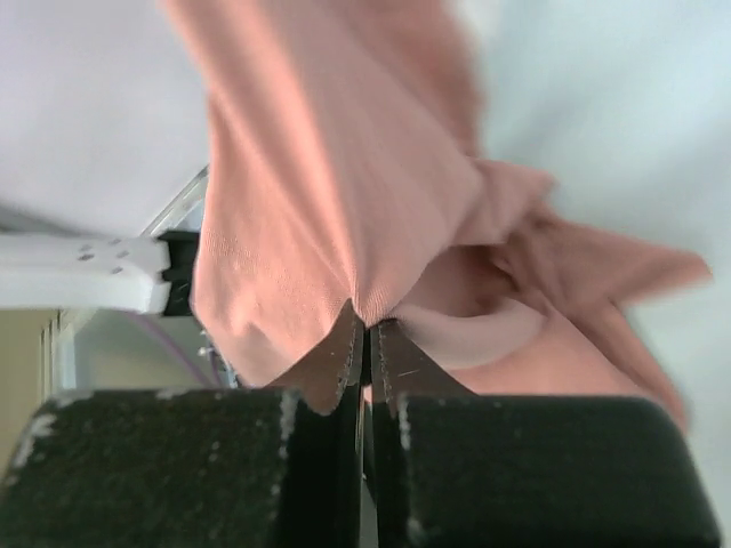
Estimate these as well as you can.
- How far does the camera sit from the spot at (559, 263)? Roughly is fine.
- Roughly 15 inches.
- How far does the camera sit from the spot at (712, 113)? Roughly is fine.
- Roughly 14 inches.
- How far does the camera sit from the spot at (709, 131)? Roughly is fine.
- Roughly 14 inches.
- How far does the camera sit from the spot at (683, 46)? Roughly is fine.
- Roughly 16 inches.
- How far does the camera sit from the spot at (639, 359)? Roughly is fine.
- Roughly 13 inches.
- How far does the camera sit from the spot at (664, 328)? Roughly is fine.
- Roughly 13 inches.
